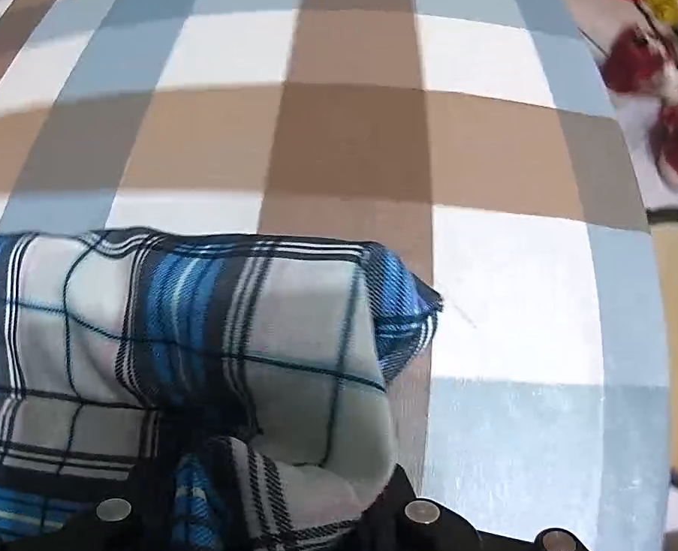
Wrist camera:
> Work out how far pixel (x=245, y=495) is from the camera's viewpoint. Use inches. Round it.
3 inches or so.
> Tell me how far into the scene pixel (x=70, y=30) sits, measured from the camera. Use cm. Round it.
That's 23 centimeters.
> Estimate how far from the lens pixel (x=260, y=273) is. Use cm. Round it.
About 10 centimeters.
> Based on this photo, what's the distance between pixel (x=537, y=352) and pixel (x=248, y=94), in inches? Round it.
My estimate is 6 inches.
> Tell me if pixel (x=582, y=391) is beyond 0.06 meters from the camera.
yes
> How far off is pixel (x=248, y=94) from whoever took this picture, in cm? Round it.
I'd say 19 centimeters.
